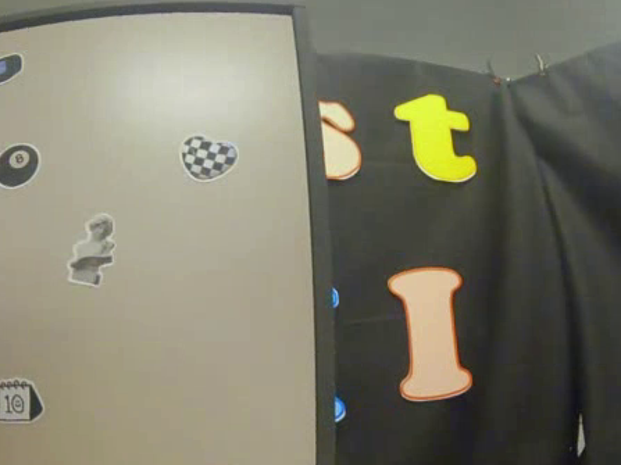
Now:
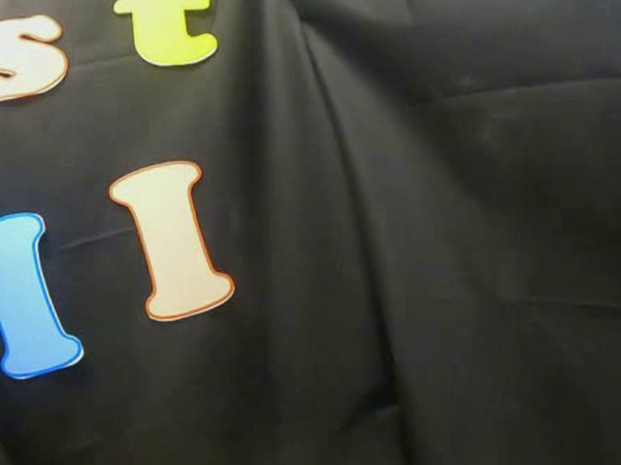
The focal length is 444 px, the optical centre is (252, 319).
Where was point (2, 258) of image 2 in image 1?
hidden
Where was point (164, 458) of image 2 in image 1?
out of view
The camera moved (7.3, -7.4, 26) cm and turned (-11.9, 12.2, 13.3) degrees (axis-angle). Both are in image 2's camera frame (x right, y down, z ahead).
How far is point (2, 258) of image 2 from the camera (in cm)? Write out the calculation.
Same point in image 1: hidden, so can't triangulate
Estimated depth ~ 64.5 cm
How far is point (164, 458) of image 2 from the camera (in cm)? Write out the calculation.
Same point in image 1: out of view, so can't triangulate
Estimated depth ~ 80.4 cm
